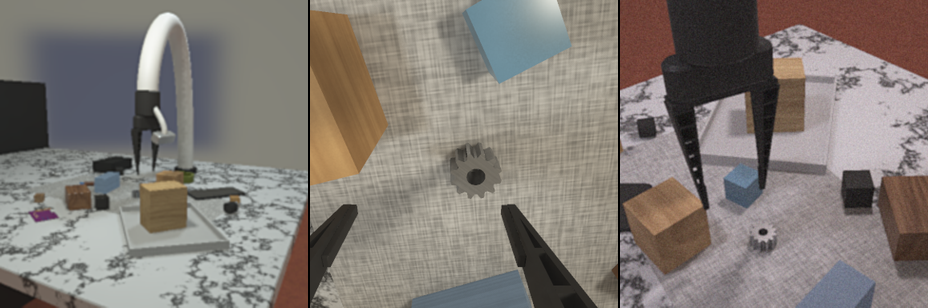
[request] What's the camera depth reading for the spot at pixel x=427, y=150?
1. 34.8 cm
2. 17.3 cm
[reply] 2
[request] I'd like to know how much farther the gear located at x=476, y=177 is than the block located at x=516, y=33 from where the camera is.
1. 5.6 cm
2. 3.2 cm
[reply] 1
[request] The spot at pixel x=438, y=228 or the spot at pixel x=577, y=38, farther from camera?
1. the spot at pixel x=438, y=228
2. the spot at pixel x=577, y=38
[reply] 1
